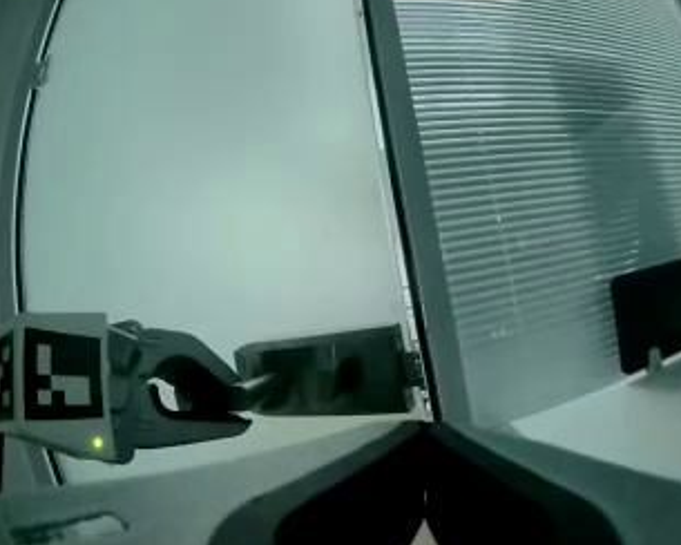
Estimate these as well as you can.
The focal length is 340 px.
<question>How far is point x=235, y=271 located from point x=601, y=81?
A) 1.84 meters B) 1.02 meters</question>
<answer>B) 1.02 meters</answer>
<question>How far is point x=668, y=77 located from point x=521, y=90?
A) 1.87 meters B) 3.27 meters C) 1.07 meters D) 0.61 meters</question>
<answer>D) 0.61 meters</answer>
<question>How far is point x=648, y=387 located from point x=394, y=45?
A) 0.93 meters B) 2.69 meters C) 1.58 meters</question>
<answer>A) 0.93 meters</answer>
